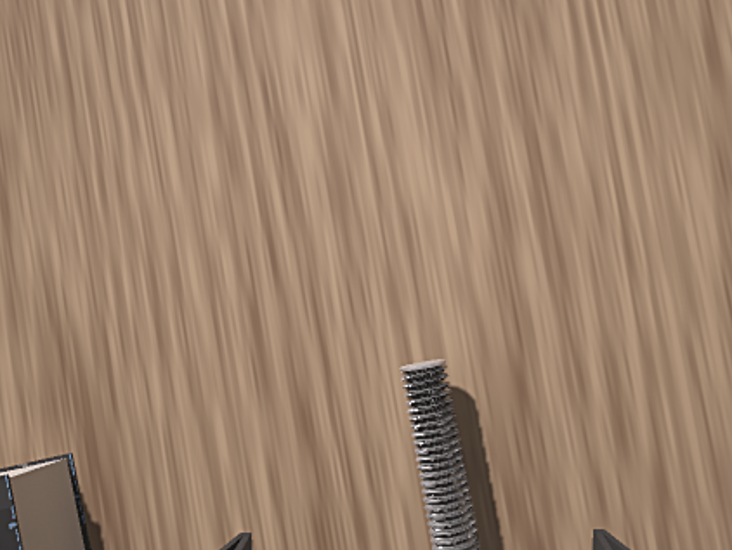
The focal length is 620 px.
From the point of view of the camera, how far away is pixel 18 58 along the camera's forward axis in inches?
10.32

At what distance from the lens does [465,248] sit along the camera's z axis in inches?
8.65

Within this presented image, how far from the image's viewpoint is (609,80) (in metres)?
0.212

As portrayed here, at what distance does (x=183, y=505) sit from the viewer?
237 mm

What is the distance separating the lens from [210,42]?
245mm

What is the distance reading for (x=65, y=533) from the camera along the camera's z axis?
23.7 cm

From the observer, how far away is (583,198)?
0.212 meters

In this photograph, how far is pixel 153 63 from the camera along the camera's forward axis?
0.250 metres

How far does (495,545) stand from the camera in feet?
0.695
